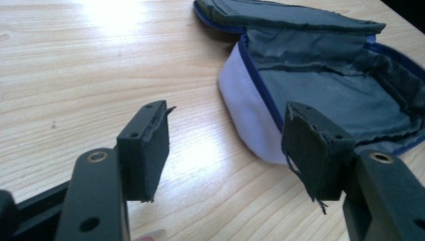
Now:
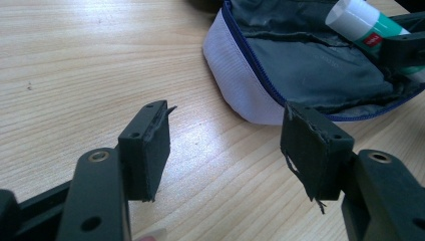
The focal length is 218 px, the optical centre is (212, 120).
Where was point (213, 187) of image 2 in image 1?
[227, 229]
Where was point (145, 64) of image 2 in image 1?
[163, 99]
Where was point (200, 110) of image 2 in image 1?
[216, 147]
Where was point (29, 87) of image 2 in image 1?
[54, 126]
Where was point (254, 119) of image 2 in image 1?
[269, 158]
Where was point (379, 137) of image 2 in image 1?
hidden
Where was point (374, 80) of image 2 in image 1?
[390, 112]
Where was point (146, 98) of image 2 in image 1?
hidden
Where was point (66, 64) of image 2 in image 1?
[88, 101]
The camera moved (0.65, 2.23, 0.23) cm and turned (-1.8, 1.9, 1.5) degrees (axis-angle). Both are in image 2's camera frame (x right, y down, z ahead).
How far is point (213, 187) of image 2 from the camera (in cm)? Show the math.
Same point in image 1: (227, 229)
Lens distortion: small
Corrected for the turn = (227, 229) rotated by (1.8, -1.9, -1.5) degrees = (222, 220)
Parallax in y = 220 - 187 = 33 px
Pixels from centre = 220 - 120 = 100 px
Depth = (focal length * move down - pixels from centre * move ahead) / parallax = (218 * 2.23 - 100 * 0.23) / 33 = (486.14 - 23) / 33 = 463.14 / 33 = 14.0 cm
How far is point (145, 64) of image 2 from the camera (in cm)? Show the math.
Same point in image 1: (163, 99)
Lens distortion: small
Corrected for the turn = (163, 99) rotated by (1.8, -1.9, -1.5) degrees = (155, 93)
Parallax in y = 93 - 64 = 29 px
Pixels from centre = 93 - 120 = -27 px
Depth = (focal length * move down - pixels from centre * move ahead) / parallax = (218 * 2.23 - (-27) * 0.23) / 29 = (486.14 - (-6.21)) / 29 = 492.35 / 29 = 17.0 cm
